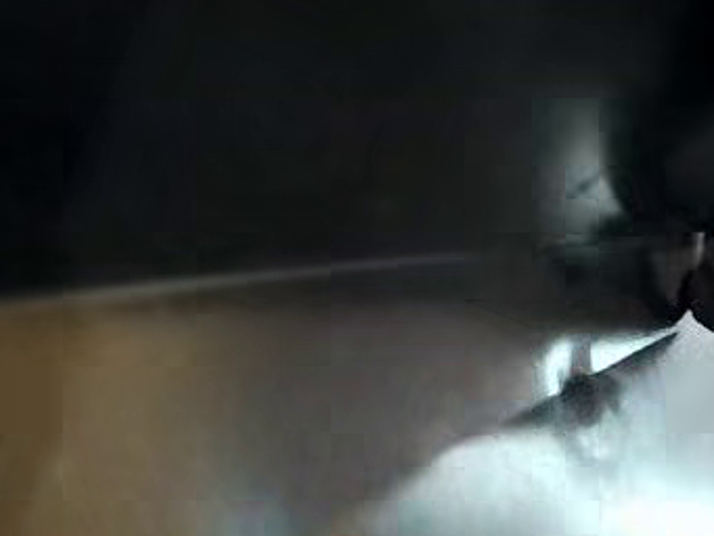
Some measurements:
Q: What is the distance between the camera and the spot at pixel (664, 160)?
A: About 65 millimeters.
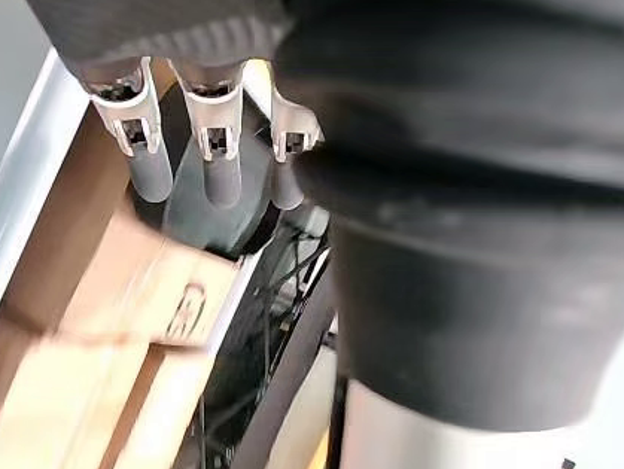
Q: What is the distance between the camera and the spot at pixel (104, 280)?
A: About 333 millimeters.
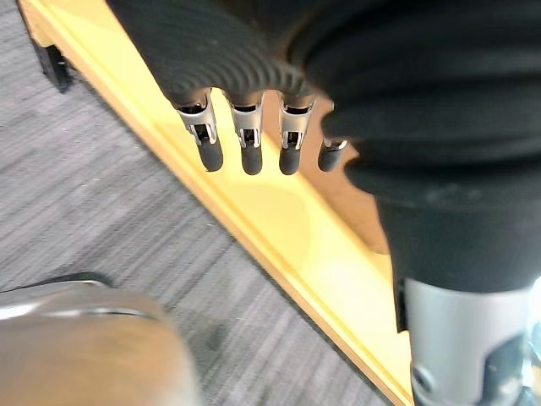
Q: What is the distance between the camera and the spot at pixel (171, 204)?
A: About 532 millimeters.
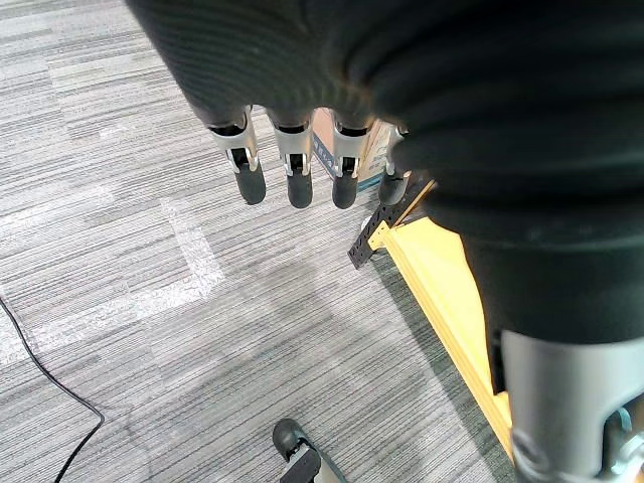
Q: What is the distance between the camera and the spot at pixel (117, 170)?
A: About 710 millimeters.
